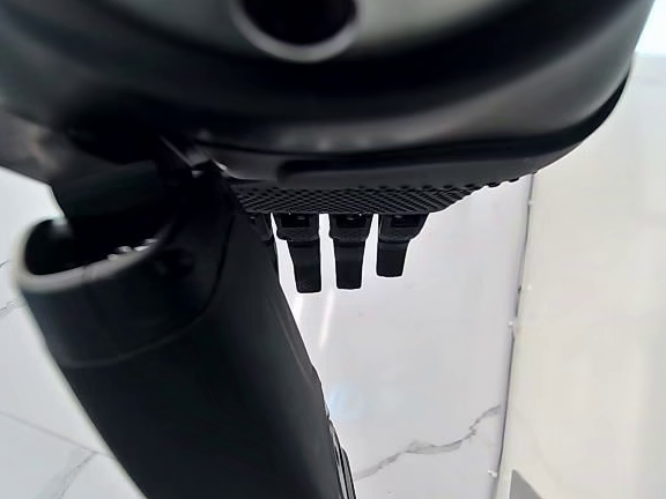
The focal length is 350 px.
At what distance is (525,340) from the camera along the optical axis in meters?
0.42

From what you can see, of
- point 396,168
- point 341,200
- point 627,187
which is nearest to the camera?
point 396,168

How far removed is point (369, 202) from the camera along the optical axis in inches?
3.91

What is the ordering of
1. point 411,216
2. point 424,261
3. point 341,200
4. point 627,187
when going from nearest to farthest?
point 341,200, point 411,216, point 627,187, point 424,261

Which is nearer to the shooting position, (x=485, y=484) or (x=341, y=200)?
(x=341, y=200)

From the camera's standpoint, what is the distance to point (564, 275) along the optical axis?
415mm

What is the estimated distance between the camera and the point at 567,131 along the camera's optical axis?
0.07 metres

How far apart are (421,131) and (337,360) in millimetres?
431

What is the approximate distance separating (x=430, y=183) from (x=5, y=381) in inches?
26.32

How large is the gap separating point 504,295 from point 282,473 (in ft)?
1.44

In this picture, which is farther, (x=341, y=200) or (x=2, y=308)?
(x=2, y=308)

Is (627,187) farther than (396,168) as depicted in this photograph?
Yes

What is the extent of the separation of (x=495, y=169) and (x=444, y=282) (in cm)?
40.5

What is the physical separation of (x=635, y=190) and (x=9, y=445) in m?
0.81

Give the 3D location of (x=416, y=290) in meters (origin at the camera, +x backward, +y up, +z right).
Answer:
(-0.462, -0.055, 0.112)

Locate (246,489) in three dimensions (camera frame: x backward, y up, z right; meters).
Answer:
(-0.060, -0.042, -0.015)

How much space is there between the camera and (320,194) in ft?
0.29

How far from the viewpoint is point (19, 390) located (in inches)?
19.24

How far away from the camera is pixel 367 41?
48 millimetres

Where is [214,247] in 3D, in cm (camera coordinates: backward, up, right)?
(-5.1, 0.0, -1.7)

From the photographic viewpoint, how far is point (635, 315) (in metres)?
0.30

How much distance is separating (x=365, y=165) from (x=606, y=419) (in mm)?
394

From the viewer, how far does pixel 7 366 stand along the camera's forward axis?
499 millimetres
